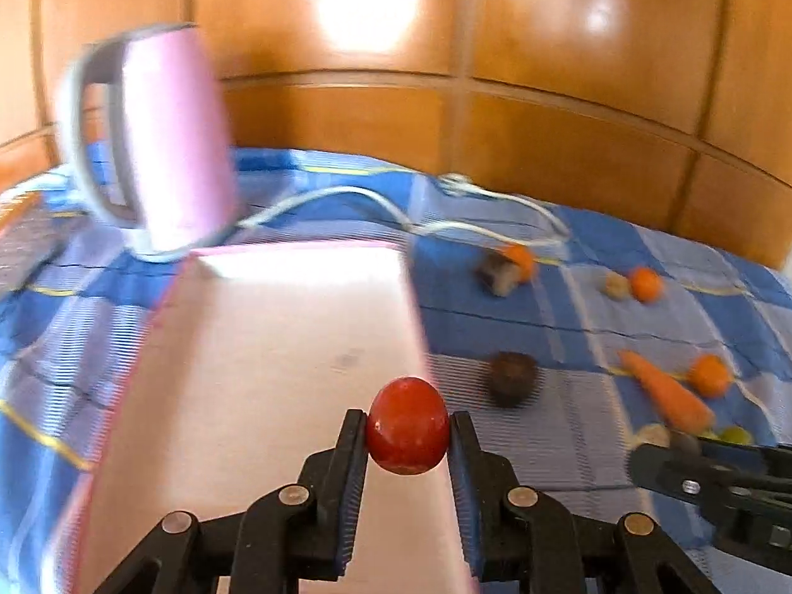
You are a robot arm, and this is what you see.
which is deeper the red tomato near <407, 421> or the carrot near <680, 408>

Probably the carrot.

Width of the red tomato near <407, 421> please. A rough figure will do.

Probably around 24 mm.

